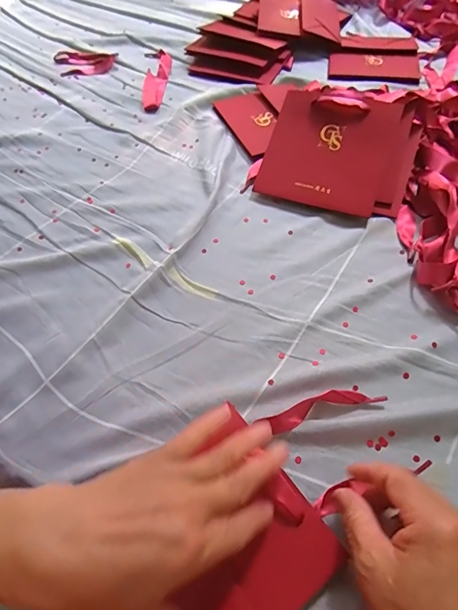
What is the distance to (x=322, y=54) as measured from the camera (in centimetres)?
68.7

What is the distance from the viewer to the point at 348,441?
0.326m

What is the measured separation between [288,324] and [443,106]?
1.361 feet

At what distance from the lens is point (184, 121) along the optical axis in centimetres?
58.7

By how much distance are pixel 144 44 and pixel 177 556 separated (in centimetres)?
81.1

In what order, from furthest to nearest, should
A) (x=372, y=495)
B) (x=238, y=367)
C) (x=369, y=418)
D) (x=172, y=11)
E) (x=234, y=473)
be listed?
(x=172, y=11)
(x=238, y=367)
(x=369, y=418)
(x=372, y=495)
(x=234, y=473)

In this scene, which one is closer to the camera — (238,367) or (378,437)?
(378,437)

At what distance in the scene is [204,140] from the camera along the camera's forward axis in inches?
22.10

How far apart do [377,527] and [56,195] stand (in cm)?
48.2

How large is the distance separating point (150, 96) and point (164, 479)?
58.3cm

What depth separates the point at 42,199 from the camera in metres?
0.497

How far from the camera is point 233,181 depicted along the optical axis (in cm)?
50.8

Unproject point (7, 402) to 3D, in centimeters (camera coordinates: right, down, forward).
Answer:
(-19.2, 8.5, 35.1)

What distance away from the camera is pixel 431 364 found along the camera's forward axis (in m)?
0.360

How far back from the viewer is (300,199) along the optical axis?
0.481 meters

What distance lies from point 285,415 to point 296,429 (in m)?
0.018

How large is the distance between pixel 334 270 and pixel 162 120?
353mm

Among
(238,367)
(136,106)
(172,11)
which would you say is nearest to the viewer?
(238,367)

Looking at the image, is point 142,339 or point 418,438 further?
point 142,339

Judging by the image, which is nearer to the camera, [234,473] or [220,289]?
[234,473]

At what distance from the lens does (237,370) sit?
0.365 m

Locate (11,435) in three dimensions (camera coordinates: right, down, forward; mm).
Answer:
(-179, 108, 333)

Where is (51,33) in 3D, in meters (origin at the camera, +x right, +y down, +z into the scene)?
(-0.335, -0.513, 0.764)
